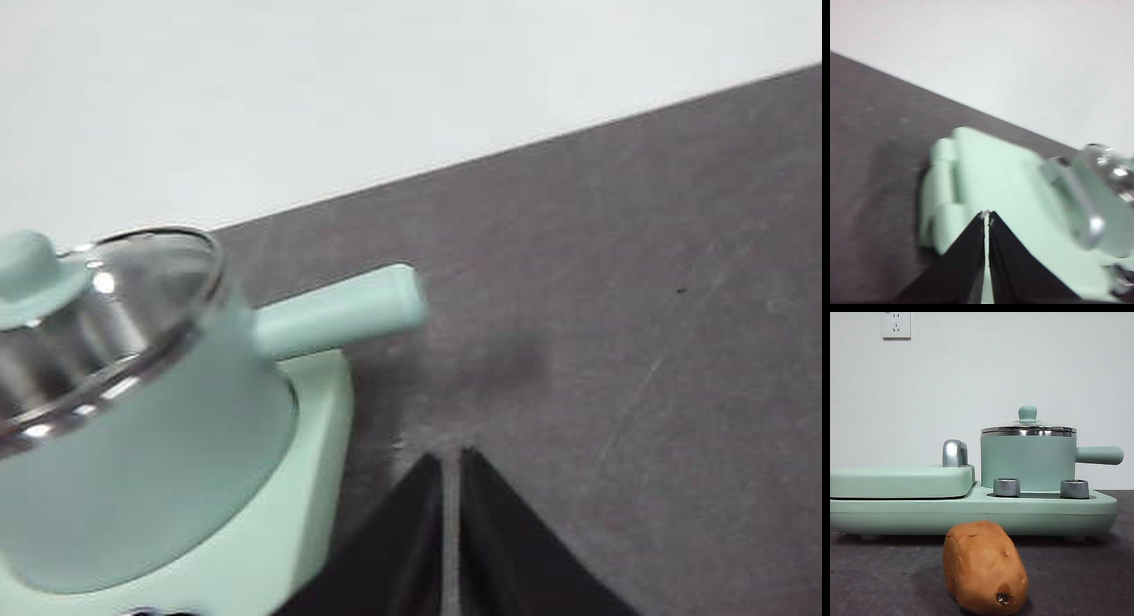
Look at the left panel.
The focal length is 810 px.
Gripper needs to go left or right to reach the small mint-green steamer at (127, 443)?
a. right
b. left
b
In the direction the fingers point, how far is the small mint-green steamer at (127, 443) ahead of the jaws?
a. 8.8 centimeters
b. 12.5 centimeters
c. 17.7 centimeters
c
